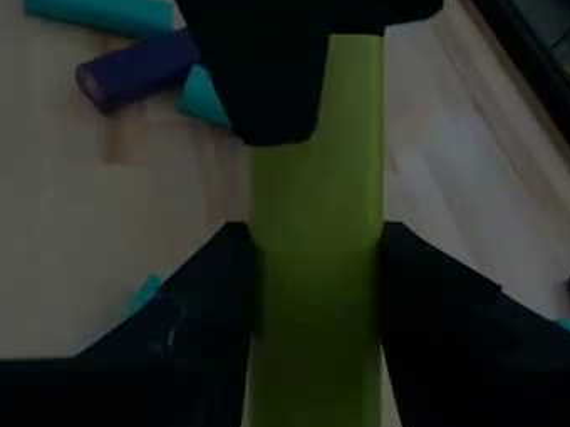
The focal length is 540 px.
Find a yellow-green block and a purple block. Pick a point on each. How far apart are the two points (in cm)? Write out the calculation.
Yellow-green block: at (316, 178), depth ≈ 9.5 cm
Purple block: at (145, 67), depth ≈ 26.6 cm
Offset across the image ≈ 8.1 cm
Depth offset = 26.6 − 9.5 = 17.1 cm
Distance = √(offset across the image² + depth offset²) = √(8.1² + 17.1²) = 18.9 cm
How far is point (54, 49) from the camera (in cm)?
27.2
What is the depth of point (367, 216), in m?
0.10
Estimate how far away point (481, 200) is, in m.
0.31
